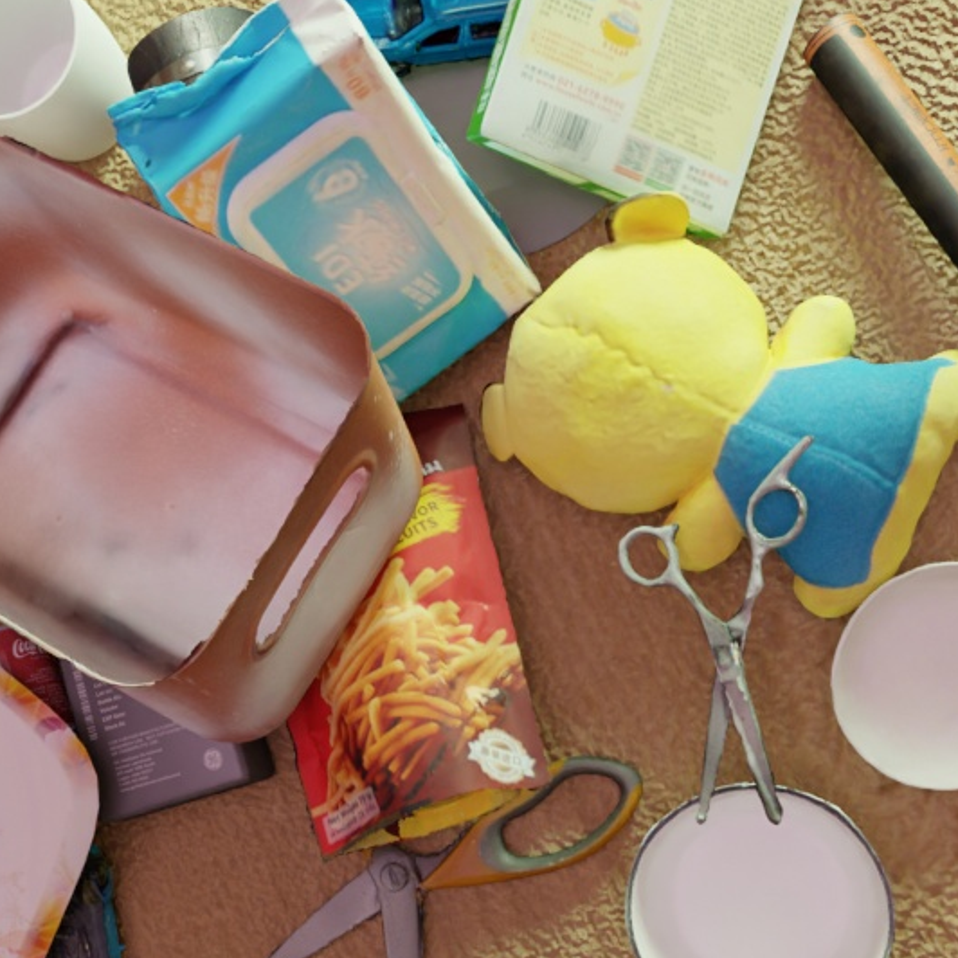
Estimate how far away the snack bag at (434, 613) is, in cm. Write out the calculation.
Edges: (408, 414), (498, 804)
True span ≈ 19.4 cm
Span in the image = √((498 − 408)² + (804 − 414)²) = 400 px
Focal length ≈ 1650 px
Distance = focal length × true span / span in the image = 1650 × 19.4 / 400 = 80.0 cm
